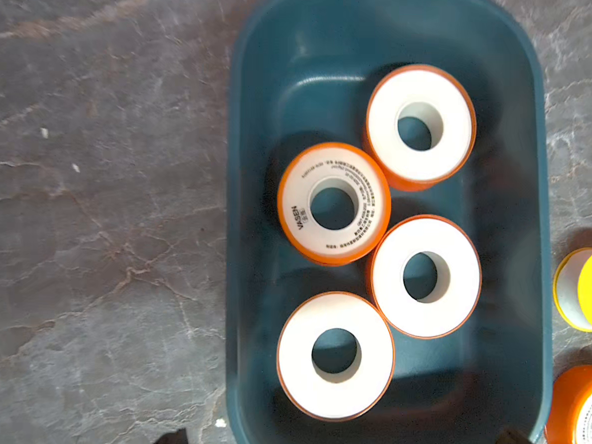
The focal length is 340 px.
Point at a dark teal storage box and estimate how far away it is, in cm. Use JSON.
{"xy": [334, 31], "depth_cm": 19.9}
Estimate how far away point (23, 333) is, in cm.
21.3
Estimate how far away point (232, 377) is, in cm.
15.9
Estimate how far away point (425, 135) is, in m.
0.237
